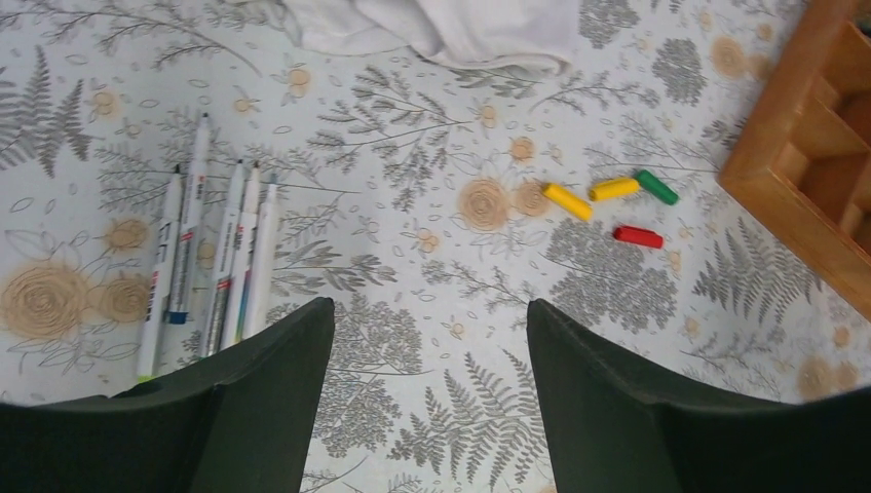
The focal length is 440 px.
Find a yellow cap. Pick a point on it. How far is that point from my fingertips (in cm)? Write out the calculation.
Where the fingertips would meet: at (429, 308), depth: about 14.9 cm
Yellow cap: at (555, 192), depth: about 33.9 cm
Ahead = object depth - fingertip depth = 33.9 - 14.9 = 19.0 cm
Right of the fingertips: about 9.3 cm
Down from the fingertips: about -6.4 cm
Distance = sqrt(ahead^2 + right^2 + down^2) = sqrt(19.0^2 + 9.3^2 + (-6.4)^2) = 22.1 cm
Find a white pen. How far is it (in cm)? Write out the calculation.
Pixel: (194, 185)
Opposite edges: (176, 324), (207, 115)
Apparent size = sqrt((207 - 176)^2 + (324 - 115)^2) = 211 px
Actual size: about 13.1 cm
Depth = focal length * actual size / apparent size = 440 * 13.1 / 211 = 27.3 cm
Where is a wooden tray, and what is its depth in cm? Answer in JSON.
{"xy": [799, 166], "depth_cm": 42.1}
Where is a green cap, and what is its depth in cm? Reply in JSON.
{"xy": [651, 184], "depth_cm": 36.4}
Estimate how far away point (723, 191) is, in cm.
39.7
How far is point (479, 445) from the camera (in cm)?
31.8
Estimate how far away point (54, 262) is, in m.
0.254
